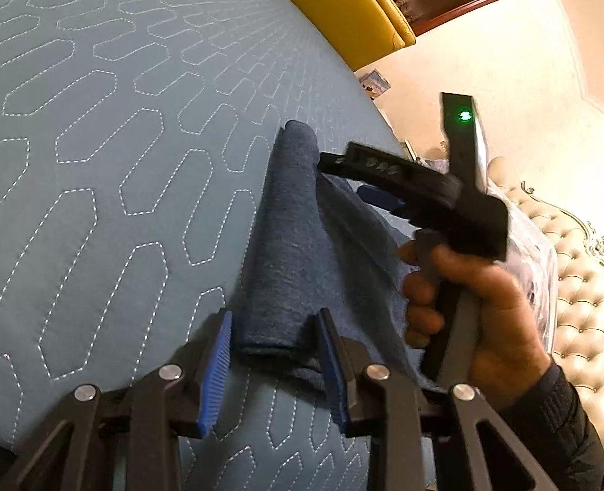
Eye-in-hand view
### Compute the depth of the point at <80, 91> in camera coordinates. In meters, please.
0.110

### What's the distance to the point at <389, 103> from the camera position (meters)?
2.075

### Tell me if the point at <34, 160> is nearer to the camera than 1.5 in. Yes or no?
No

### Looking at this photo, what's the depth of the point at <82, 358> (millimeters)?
79

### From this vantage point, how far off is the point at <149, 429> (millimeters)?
54

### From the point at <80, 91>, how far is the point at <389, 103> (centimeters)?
237.6

